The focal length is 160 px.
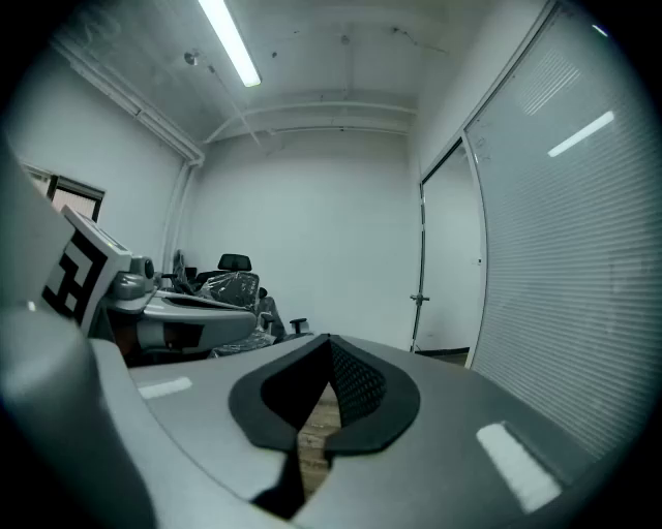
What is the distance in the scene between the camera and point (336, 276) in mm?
1778

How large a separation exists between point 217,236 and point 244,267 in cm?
109.0

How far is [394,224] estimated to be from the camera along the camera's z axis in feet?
5.733

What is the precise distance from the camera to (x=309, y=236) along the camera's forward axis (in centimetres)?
183.7

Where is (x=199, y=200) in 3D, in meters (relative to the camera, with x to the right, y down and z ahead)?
(-2.186, -1.010, 2.022)

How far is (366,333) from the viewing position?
1703mm

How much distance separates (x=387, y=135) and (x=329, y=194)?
1.290 meters

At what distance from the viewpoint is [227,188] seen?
1985 mm

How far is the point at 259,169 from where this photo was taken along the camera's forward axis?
6.424ft

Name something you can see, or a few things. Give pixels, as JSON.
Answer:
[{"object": "clear glass door", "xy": [447, 259]}]

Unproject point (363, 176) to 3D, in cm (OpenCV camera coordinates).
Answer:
(40.6, -109.7, 182.4)

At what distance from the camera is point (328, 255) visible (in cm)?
180.2

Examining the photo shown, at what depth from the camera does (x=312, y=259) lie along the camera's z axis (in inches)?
71.49

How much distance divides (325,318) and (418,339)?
41.98 inches

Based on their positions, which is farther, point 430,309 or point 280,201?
point 280,201

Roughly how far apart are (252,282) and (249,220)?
3.231 feet
